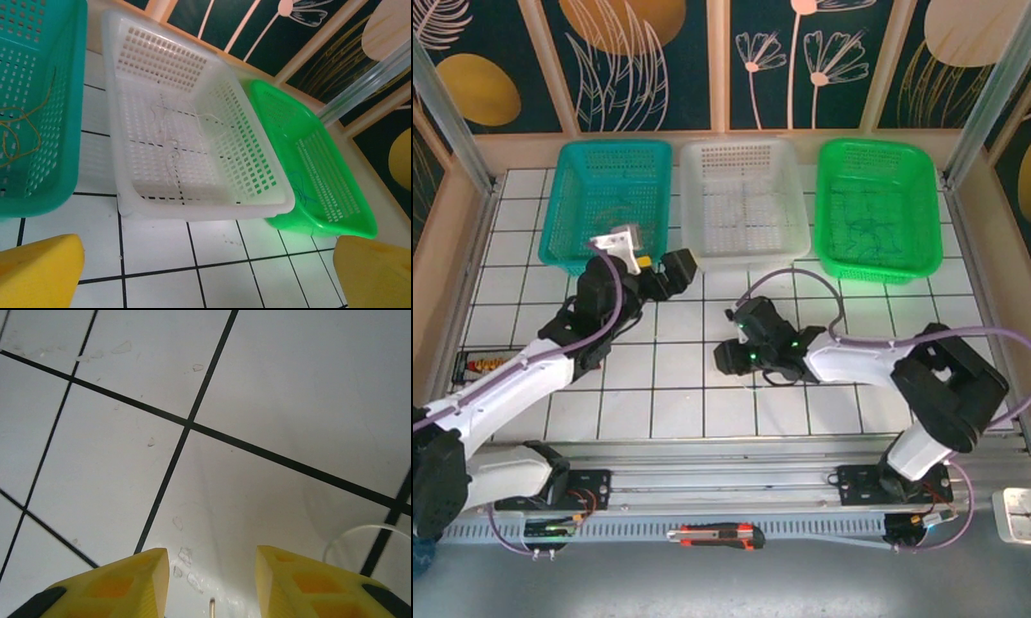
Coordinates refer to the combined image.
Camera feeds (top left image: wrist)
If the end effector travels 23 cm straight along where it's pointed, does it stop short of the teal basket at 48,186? No
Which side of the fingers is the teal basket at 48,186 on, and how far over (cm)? Left by 12.9 cm
